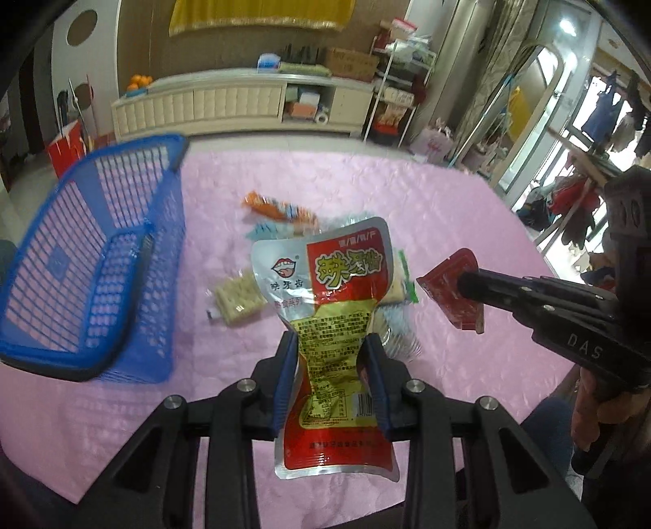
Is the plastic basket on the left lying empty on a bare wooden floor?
No, it is resting on a pink quilted cover.
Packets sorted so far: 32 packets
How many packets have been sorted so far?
So far, 32 packets have been sorted.
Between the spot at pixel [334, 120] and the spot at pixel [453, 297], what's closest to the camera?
The spot at pixel [453, 297].
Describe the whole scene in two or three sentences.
A black gripper reaches over a bed or table with a pink quilted cover, where several snack packets lie near a blue plastic basket. Behind it is a room with a long pale cabinet, a white shelf rack and an oval mirror. Clothes hang by a bright window on the right.
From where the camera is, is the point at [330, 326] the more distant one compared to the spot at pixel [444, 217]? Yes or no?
No.
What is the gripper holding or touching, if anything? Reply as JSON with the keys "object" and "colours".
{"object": "snack packet", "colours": ["red", "yellow", "silver"]}
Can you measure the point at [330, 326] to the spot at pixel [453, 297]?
10.0 cm.
